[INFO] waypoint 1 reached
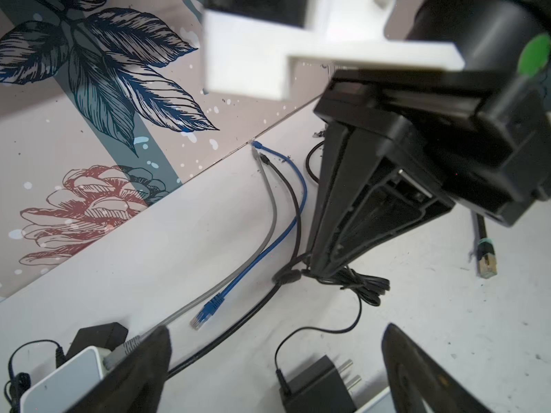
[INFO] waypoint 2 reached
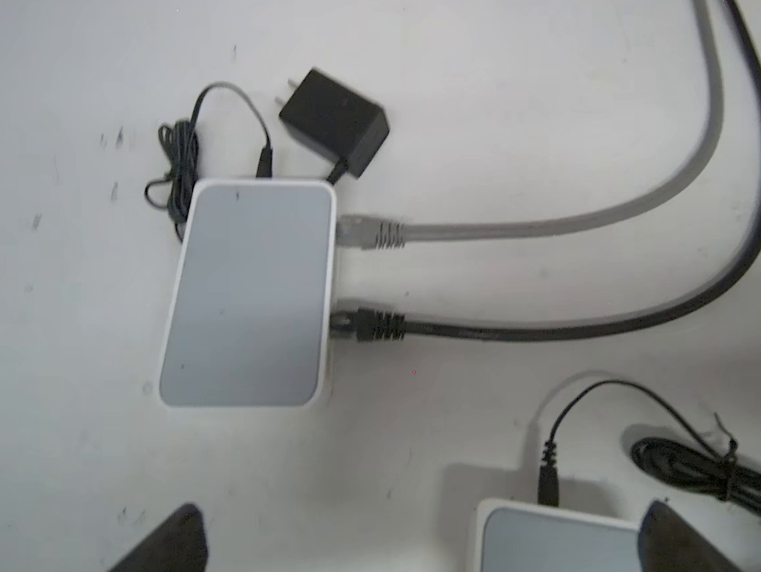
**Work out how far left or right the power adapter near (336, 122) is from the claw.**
4.1 cm left

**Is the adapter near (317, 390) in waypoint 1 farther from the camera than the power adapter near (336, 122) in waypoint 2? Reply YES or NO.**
NO

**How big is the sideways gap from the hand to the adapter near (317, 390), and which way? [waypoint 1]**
3.5 cm right

